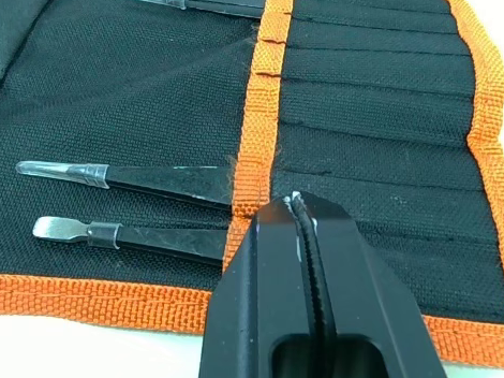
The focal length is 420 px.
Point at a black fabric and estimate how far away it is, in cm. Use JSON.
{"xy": [376, 85], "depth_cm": 12.6}
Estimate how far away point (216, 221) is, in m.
0.109
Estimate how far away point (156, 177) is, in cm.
11.0
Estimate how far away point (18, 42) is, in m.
0.142
